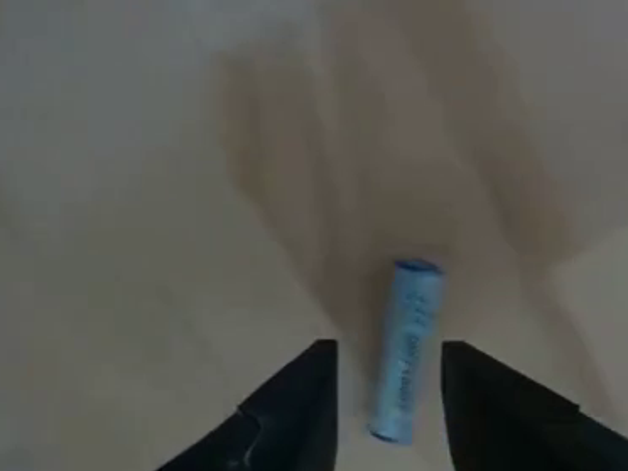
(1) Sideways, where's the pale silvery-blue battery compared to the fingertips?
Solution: To be in line with the pale silvery-blue battery, the fingertips should slide 0.6cm right.
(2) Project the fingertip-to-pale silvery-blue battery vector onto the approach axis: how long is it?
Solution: The pale silvery-blue battery lies ahead of the gripper tips, along the gripper axis, by 1.8cm.
